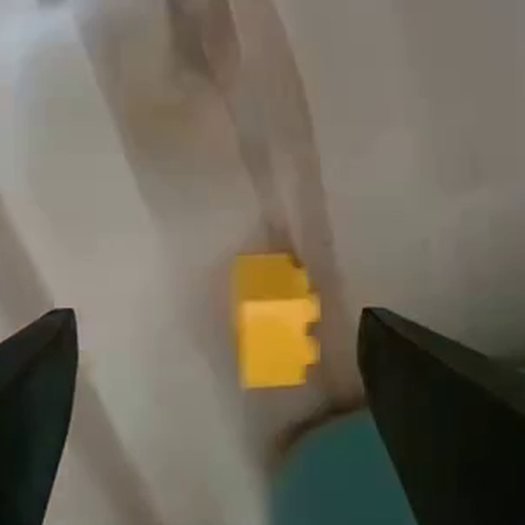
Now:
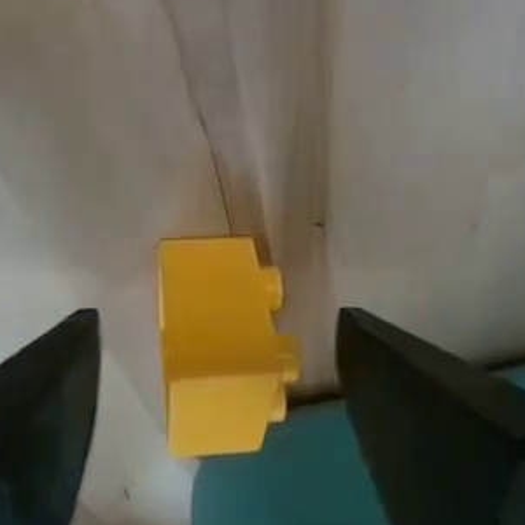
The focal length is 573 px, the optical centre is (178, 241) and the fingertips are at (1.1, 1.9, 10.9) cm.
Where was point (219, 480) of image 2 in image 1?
[284, 482]
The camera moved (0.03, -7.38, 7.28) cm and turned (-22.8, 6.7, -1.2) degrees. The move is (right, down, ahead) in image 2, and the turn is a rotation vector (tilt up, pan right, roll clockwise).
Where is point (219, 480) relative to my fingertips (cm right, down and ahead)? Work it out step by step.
Same point in image 1: (284, 482)
Lens distortion: small
Corrected for the turn = (284, 482) rotated by (22.8, -6.7, 1.2) degrees = (207, 241)
Shift in y = 241 - 480 = -239 px
Pixels from centre = 241 - 241 = 0 px
Depth = (focal length · move down - pixels from centre · move ahead) / shift = (573 · (-7.38) - 0 · 7.28) / (-239) = (-4228.74 - 0) / (-239) = -4228.74 / (-239) = 17.7 cm
Right of the camera = (x - centre x) · depth / focal length = (219 - 178) · 17.7 / 573 = 1.3 cm
Down from the camera = (y - centre y) · depth / focal length = (480 - 241) · 17.7 / 573 = 7.4 cm
Offset = (right, down, depth) - fingertips = (1.3, 7.4, 17.7) - (1.1, 1.9, 10.9) = (0.2, 5.5, 6.8) cm
Between the fingers? no
